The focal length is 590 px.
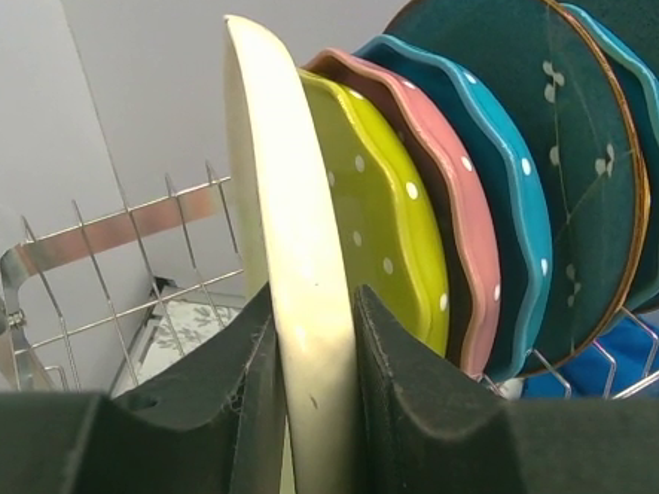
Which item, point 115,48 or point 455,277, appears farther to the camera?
point 115,48

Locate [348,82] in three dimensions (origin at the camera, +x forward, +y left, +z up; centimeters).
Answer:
(26.5, -0.9, 7.5)

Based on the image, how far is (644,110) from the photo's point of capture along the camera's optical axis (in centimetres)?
26.0

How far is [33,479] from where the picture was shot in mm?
31

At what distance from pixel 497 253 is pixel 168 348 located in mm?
593

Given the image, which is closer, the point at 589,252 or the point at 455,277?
the point at 455,277

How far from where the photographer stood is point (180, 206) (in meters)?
0.389

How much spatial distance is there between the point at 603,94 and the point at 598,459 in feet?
0.782

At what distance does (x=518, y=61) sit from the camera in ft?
0.928

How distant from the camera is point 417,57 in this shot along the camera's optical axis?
264 mm

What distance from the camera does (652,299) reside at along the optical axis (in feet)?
1.013

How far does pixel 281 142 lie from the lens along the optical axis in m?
0.127

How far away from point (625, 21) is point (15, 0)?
47.2 cm

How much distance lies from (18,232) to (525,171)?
464 mm

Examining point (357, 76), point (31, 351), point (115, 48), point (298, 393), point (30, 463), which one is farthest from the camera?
point (115, 48)

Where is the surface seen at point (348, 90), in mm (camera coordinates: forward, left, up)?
(240, -8, 65)

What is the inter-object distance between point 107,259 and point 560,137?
0.581 meters

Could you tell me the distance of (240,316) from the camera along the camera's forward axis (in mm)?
115

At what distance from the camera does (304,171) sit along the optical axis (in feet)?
0.410

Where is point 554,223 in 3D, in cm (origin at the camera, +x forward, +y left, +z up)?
(29.0, -11.2, 1.2)

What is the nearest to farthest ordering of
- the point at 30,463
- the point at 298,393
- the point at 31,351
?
the point at 30,463, the point at 298,393, the point at 31,351

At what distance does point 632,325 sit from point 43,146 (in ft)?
2.245

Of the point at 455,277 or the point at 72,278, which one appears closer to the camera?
the point at 455,277
